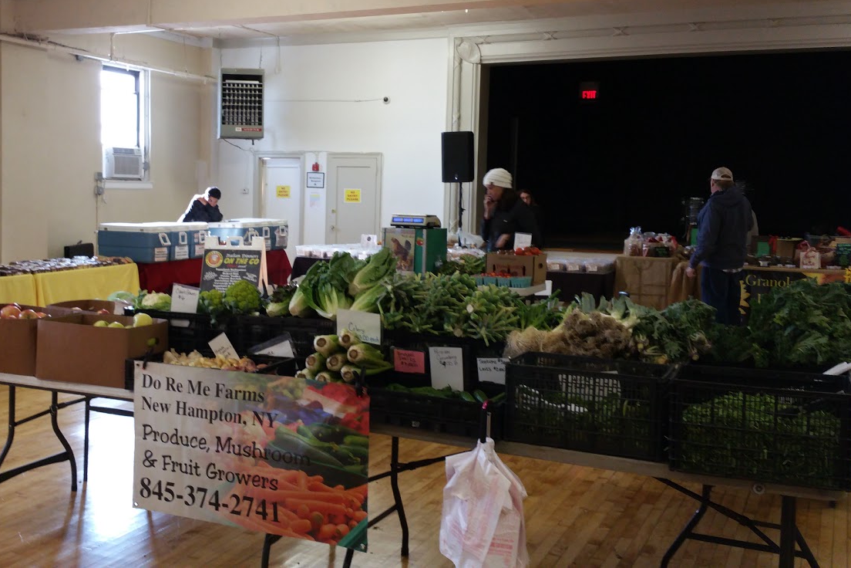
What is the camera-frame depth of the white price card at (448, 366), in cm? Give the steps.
Edges: (445, 346), (445, 388)
True size parallel to the image plane ≈ 14.9 cm
Size in the image = 388 - 346 = 42 px
Focal length ≈ 870 px
Depth = focal length · true size / size in the image = 870 · 14.9 / 42 = 308.6 cm
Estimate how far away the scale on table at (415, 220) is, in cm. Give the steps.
Edges: (390, 220), (441, 222)
True size parallel to the image plane ≈ 34.0 cm
Size in the image = √((441 - 390)² + (222 - 220)²) = 51 px
Depth = focal length · true size / size in the image = 870 · 34.0 / 51 = 580.0 cm
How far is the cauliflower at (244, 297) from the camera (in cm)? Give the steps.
Edges: (223, 298), (261, 298)
True size parallel to the image plane ≈ 15.9 cm
Size in the image = 261 - 223 = 38 px
Depth = focal length · true size / size in the image = 870 · 15.9 / 38 = 364.0 cm
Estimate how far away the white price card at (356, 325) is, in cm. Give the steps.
Edges: (336, 323), (381, 329)
True size parallel to the image plane ≈ 16.6 cm
Size in the image = √((381 - 336)² + (329 - 323)²) = 45 px
Depth = focal length · true size / size in the image = 870 · 16.6 / 45 = 320.9 cm
